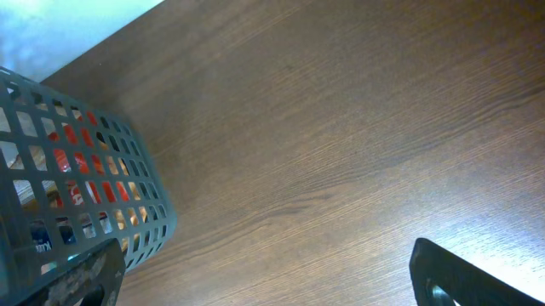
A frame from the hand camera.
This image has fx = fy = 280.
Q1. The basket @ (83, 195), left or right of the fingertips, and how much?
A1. Should be 18.4 cm left.

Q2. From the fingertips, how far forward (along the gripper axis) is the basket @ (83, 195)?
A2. 15.5 cm more.

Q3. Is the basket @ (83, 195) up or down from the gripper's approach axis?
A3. The gripper should go down.

